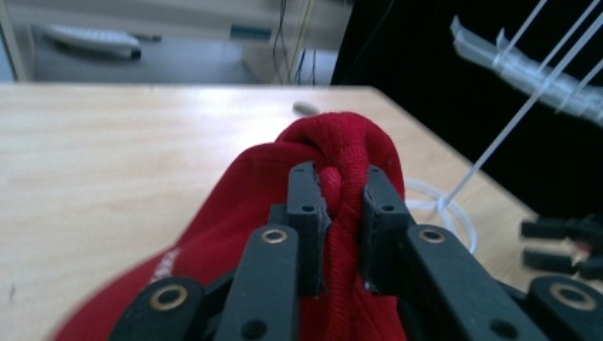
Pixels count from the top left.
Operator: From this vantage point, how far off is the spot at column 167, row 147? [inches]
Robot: around 14.6 in
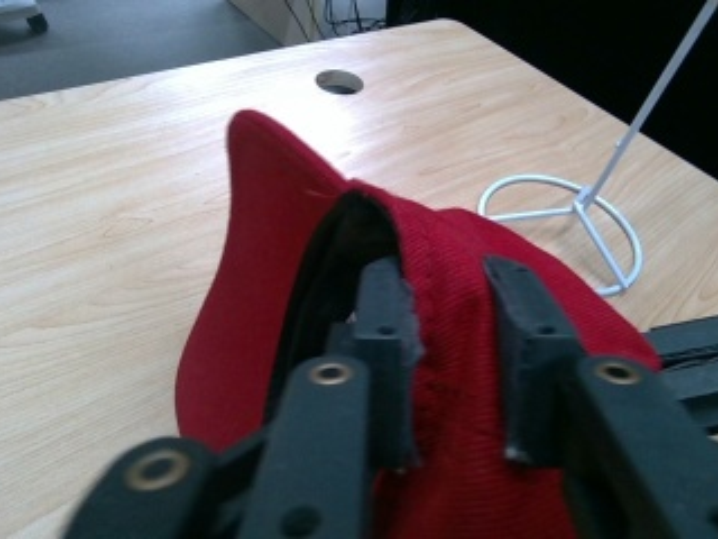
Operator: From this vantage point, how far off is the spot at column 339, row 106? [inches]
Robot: around 18.5 in
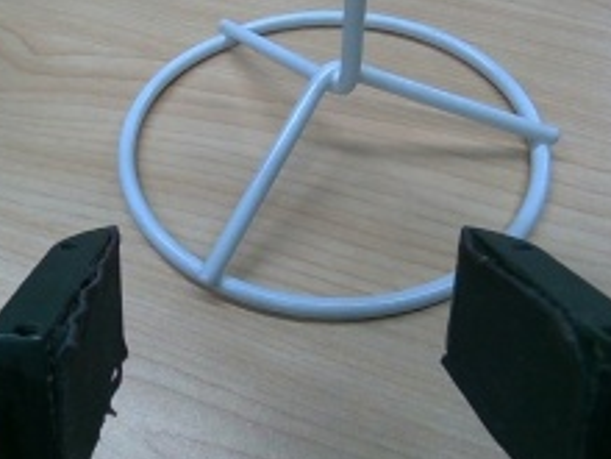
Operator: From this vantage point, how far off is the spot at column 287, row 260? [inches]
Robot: around 6.7 in
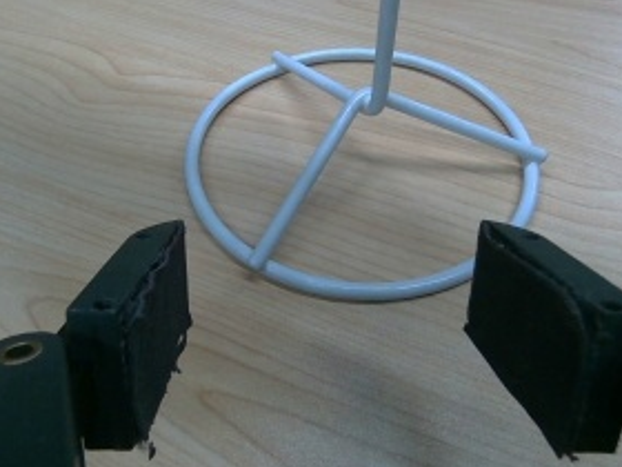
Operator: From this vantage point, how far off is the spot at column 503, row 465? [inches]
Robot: around 4.9 in
